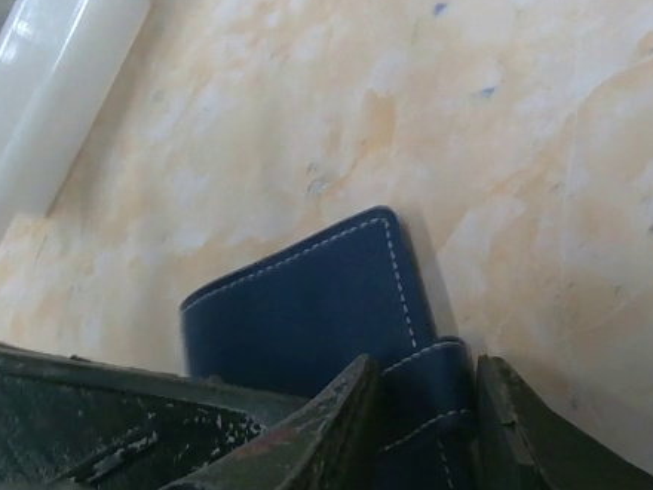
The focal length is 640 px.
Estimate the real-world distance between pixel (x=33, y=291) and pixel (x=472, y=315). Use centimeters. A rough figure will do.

~20 centimeters

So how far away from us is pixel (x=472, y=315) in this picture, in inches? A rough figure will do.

About 6 inches.

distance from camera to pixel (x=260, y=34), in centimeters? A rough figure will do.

Depth: 23 centimeters.

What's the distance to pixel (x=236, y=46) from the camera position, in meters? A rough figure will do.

Its depth is about 0.24 meters.

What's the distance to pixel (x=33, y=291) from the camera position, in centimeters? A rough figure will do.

Estimated at 28 centimeters.

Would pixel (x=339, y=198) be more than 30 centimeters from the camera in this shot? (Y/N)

N.

